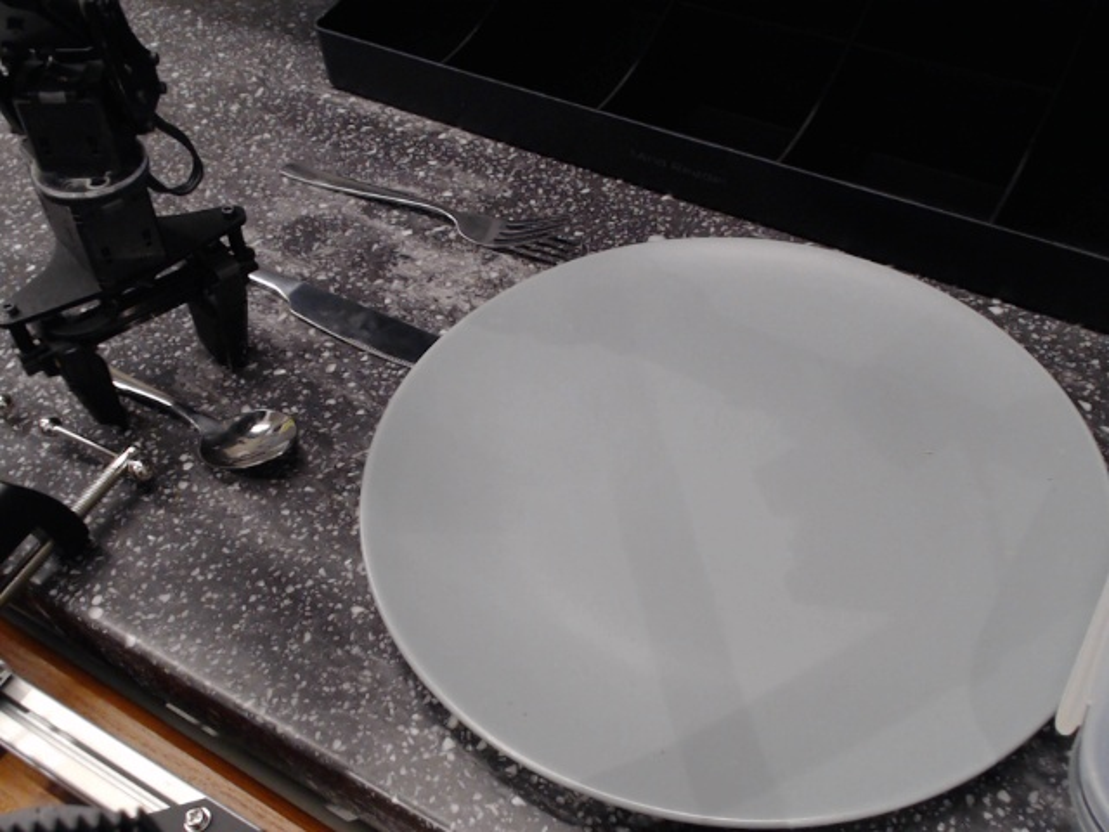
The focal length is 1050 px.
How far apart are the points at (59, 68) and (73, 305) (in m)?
0.087
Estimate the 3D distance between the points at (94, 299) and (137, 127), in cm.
7.3
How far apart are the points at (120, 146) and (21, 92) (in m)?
0.034
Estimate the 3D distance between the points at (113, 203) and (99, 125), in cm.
2.8
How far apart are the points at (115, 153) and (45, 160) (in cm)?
2.3
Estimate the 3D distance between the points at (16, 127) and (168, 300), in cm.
9.0
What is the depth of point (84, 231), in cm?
37.6
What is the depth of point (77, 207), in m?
0.364
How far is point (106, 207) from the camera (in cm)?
36.7
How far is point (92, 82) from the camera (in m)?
0.350
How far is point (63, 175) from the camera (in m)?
0.364
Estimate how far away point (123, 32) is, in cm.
34.7
